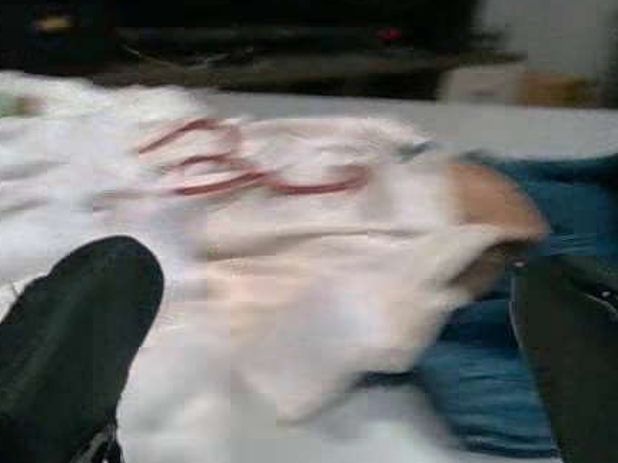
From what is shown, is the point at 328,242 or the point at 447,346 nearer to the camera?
the point at 447,346

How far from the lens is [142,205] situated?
0.302m

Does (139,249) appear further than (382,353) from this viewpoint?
No

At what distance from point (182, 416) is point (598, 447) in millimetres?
177

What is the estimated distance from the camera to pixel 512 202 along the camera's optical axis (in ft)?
1.213

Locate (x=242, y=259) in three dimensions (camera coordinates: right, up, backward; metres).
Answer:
(-0.039, -0.016, -0.336)

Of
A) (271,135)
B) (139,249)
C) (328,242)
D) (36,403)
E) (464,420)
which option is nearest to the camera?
(36,403)

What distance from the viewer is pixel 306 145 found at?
1.545 feet

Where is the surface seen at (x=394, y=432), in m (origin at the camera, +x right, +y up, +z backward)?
(0.036, -0.084, -0.245)

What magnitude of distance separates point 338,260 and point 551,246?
6.27 inches

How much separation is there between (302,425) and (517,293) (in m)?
0.162

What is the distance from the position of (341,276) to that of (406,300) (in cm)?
4.0

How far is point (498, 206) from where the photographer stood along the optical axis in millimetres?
366

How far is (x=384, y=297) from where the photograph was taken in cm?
28.2

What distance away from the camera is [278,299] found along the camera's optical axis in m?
0.296

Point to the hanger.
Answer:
(248, 169)

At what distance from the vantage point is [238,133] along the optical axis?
1.812 ft

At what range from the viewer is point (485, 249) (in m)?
0.310
